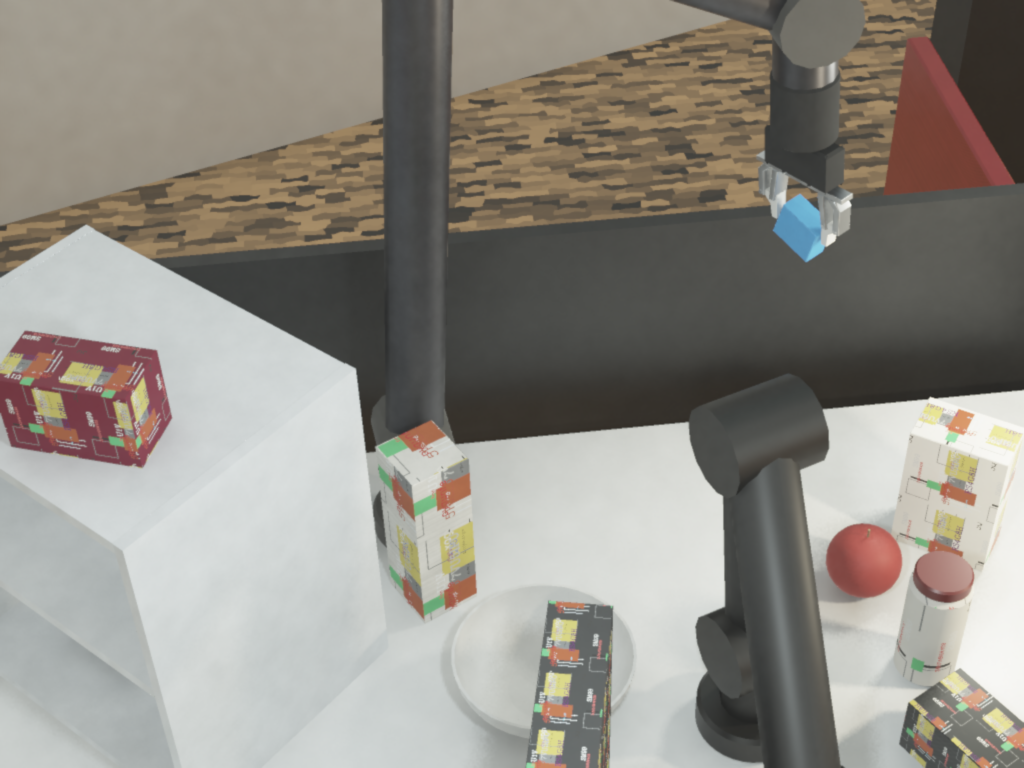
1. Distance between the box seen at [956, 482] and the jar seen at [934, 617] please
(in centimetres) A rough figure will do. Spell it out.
Eighteen centimetres.
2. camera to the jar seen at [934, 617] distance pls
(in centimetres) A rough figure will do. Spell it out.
One hundred fifty-five centimetres.
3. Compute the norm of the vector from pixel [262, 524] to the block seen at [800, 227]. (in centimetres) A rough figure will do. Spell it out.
Sixty-two centimetres.
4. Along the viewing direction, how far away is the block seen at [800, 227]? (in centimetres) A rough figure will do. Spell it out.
One hundred sixty-four centimetres.
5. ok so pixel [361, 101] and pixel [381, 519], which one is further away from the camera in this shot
Pixel [361, 101].
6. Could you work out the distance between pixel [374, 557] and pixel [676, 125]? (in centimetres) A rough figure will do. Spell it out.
Two hundred sixty-one centimetres.
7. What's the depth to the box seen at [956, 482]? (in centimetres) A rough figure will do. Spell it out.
One hundred sixty-eight centimetres.
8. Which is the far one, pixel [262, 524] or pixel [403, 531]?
Pixel [403, 531].
